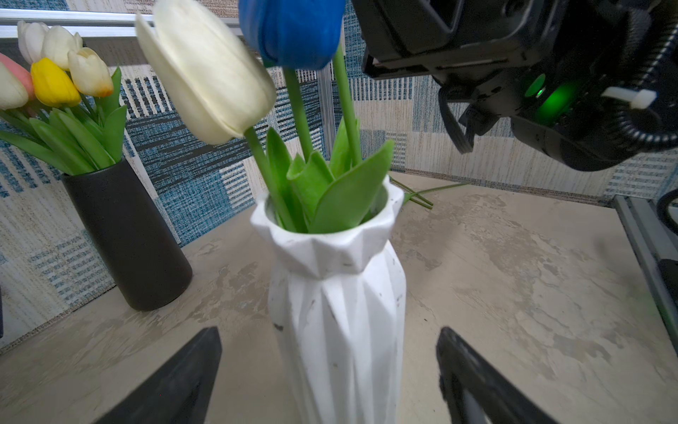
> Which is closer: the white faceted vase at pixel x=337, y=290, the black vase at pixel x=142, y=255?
The white faceted vase.
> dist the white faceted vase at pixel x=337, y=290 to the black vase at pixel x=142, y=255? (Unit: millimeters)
About 370 millimeters.
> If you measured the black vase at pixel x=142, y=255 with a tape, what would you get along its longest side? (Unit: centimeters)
About 20.9 centimeters.
